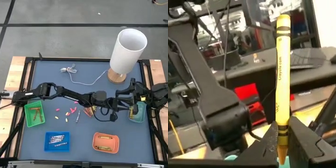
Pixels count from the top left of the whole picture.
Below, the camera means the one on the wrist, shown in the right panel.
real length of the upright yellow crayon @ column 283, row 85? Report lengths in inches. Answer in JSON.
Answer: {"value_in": 3.2}
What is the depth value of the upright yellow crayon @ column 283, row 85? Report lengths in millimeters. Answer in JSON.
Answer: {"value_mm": 96}
